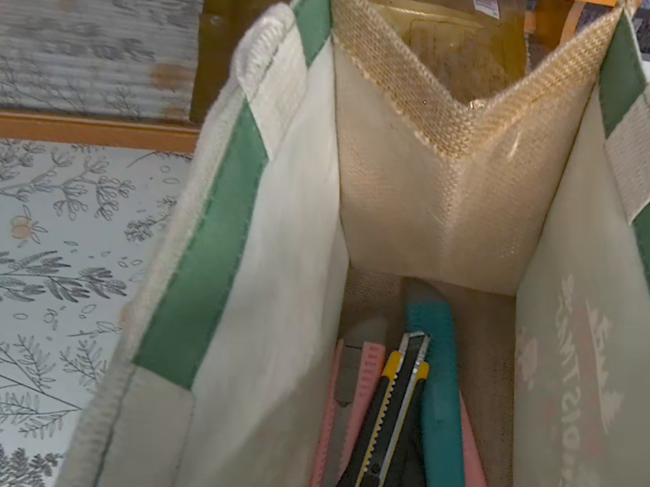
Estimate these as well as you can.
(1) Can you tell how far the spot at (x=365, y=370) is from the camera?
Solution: Its depth is about 35.3 cm.
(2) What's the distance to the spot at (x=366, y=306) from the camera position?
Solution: 38.8 cm from the camera.
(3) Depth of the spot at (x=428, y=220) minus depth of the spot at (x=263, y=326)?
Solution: About 8.2 cm further away.
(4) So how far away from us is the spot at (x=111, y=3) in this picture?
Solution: Its depth is about 53.4 cm.
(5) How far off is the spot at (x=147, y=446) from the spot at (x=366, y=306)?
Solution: Estimated: 25.0 cm.
